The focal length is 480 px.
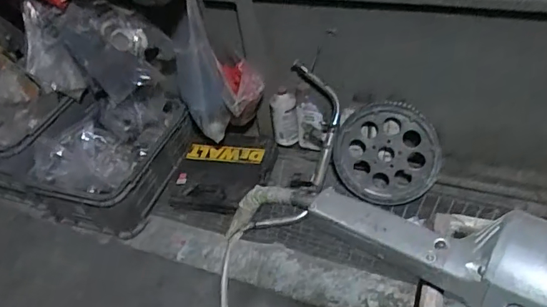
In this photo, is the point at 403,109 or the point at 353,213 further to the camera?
the point at 403,109

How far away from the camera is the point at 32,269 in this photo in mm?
1420

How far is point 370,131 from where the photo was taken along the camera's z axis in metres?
1.421

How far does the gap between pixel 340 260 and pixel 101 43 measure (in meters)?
0.925

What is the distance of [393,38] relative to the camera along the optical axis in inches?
52.84

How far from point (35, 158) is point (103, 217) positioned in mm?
258

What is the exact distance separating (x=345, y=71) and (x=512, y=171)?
1.922ft

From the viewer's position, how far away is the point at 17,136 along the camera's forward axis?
1.422m

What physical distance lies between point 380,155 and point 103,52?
86.4 cm

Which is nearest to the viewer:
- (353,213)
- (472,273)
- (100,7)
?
(472,273)

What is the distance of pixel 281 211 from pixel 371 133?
1.150 feet

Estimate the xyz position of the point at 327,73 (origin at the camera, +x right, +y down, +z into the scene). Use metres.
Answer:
(0.177, -0.263, 1.583)

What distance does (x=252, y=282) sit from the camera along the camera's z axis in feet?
4.294

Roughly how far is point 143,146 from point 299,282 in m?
0.649

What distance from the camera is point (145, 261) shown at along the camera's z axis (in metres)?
1.368

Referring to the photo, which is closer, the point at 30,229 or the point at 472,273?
the point at 472,273

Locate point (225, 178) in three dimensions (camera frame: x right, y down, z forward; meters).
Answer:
(-0.148, 0.079, 1.500)

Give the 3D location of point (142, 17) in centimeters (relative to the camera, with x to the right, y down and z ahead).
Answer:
(-35.7, -37.1, 131.9)

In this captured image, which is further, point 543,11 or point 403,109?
point 403,109

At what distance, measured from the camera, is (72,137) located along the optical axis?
1.551m

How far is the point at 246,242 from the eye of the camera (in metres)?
1.384

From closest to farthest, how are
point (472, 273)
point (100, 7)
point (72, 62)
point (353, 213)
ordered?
1. point (472, 273)
2. point (353, 213)
3. point (100, 7)
4. point (72, 62)

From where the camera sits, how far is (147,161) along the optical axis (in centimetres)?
152.7
